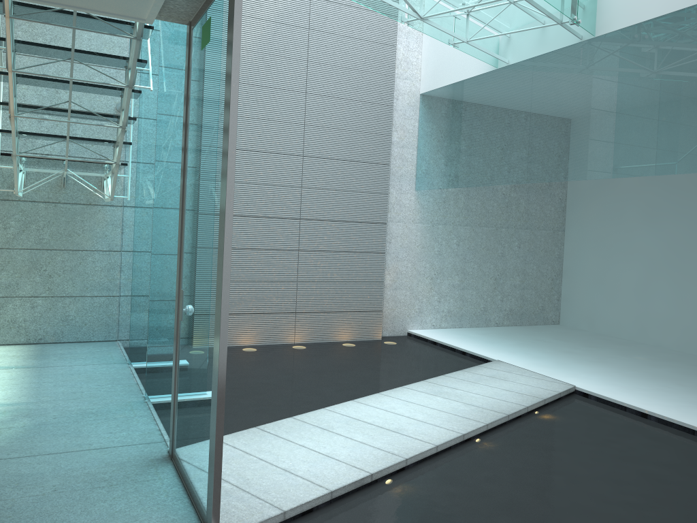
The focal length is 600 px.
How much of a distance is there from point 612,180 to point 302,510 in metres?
6.02

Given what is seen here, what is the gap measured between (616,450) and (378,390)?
165 centimetres

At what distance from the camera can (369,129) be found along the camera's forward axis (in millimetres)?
6269

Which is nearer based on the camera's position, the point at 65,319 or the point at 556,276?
the point at 65,319

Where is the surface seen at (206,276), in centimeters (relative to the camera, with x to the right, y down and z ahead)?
(-55, 14, 234)

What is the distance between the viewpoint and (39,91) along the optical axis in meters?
5.08

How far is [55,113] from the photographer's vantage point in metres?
4.01

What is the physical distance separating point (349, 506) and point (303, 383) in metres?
2.00

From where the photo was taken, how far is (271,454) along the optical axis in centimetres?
295

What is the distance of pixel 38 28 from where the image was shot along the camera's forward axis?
5.06 m

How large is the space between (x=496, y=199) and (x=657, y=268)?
190cm

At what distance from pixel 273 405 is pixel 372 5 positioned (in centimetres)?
281

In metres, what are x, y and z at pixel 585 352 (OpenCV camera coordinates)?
(2.35, 1.11, 5.99)

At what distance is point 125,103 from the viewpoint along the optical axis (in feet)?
12.4

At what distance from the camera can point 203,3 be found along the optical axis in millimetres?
2545

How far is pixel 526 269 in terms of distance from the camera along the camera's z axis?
752cm

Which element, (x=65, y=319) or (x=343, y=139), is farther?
(x=343, y=139)

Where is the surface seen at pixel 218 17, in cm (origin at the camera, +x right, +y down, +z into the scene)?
(-49, -85, 230)

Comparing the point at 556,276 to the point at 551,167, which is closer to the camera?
the point at 551,167

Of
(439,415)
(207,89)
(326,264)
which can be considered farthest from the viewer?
(326,264)

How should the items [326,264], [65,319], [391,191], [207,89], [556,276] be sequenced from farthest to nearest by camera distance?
[556,276], [391,191], [326,264], [65,319], [207,89]

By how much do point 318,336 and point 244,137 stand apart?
2.10 m

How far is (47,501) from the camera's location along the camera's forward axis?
2.36 m
